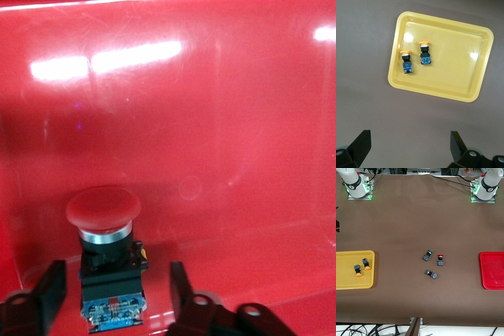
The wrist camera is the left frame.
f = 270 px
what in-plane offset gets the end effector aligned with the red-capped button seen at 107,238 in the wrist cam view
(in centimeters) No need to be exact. 0 to the left, then 3 up
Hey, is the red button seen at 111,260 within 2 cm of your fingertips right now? nope
